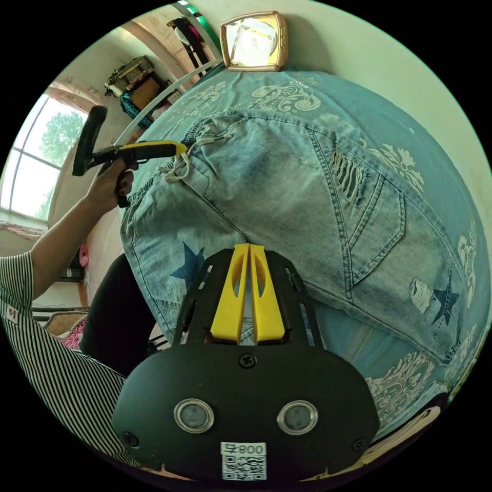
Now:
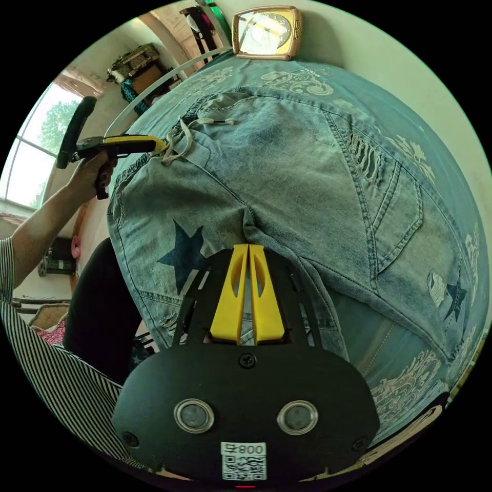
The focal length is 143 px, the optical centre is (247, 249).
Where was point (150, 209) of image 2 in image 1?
[161, 230]
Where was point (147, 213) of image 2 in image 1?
[158, 234]
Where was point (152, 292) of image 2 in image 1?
[167, 300]
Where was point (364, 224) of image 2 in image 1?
[340, 242]
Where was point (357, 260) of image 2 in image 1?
[334, 274]
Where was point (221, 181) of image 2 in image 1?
[218, 210]
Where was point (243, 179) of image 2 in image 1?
[237, 209]
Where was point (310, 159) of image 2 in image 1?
[294, 185]
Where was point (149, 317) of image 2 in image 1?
[163, 321]
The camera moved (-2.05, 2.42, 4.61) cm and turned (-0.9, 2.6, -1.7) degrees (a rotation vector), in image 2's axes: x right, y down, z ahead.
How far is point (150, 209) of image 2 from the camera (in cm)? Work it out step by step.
Match in image 1: (161, 230)
Lens distortion: too large to triangulate
Depth ≈ 22.6 cm
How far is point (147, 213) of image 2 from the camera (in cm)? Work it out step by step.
Match in image 1: (158, 234)
Lens distortion: too large to triangulate
Depth ≈ 23.0 cm
